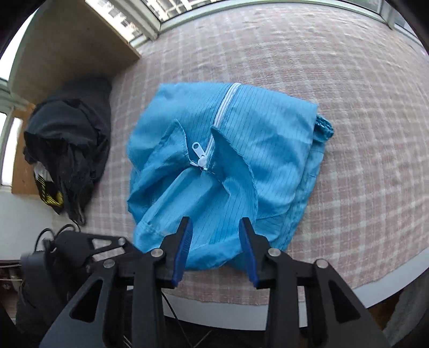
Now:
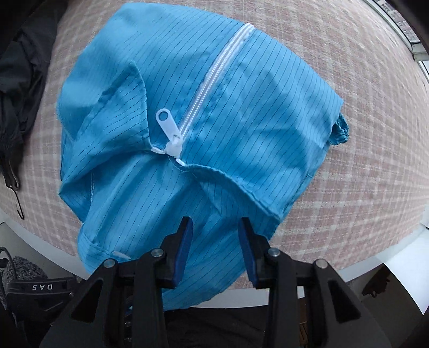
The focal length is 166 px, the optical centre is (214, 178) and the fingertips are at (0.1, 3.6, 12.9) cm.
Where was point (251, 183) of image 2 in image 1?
[259, 181]
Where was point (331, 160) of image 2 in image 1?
[335, 161]
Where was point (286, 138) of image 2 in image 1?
[274, 143]
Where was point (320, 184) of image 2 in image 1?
[332, 184]
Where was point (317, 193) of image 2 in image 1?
[332, 193]
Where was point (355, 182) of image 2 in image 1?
[369, 173]
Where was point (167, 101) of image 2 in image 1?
[197, 138]
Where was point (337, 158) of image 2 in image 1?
[340, 158]
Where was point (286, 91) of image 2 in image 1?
[265, 113]
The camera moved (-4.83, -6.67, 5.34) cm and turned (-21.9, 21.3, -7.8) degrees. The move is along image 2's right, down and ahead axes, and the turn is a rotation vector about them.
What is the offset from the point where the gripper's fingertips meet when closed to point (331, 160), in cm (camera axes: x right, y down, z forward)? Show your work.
Match in image 1: (335, 161)
Lens distortion: noticeable, but triangulation still works here
Corrected for the turn = (335, 161) rotated by (21.9, -21.3, 7.8) degrees = (269, 112)
Disparity in x = 269 - 331 = -62 px
Pixels from centre = 269 - 214 = 55 px
Depth = (focal length * move right - pixels from centre * move ahead) / disparity = (166 * (-4.83) - 55 * 5.34) / (-62) = (-801.78 - 293.7) / (-62) = -1095.48 / (-62) = 17.7 cm
Right of the camera: about 15.5 cm
Down from the camera: about -2.3 cm
Offset = (right, down, depth) - fingertips = (15.5, -2.3, 17.7) - (0.1, 3.6, 12.9) = (15.4, -5.9, 4.8) cm
Would the fingertips close on that exact spot? no
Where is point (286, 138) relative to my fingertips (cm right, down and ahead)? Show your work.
Match in image 1: (274, 143)
Lens distortion: small
Corrected for the turn = (274, 143) rotated by (21.9, -21.3, 7.8) degrees = (223, 78)
Disparity in x = 223 - 286 = -63 px
Pixels from centre = 223 - 214 = 9 px
Depth = (focal length * move right - pixels from centre * move ahead) / disparity = (166 * (-4.83) - 9 * 5.34) / (-63) = (-801.78 - 48.06) / (-63) = -849.84 / (-63) = 13.5 cm
Right of the camera: about 6.5 cm
Down from the camera: about -3.5 cm
Offset = (right, down, depth) - fingertips = (6.5, -3.5, 13.5) - (0.1, 3.6, 12.9) = (6.4, -7.1, 0.6) cm
Would the fingertips close on that exact spot? no
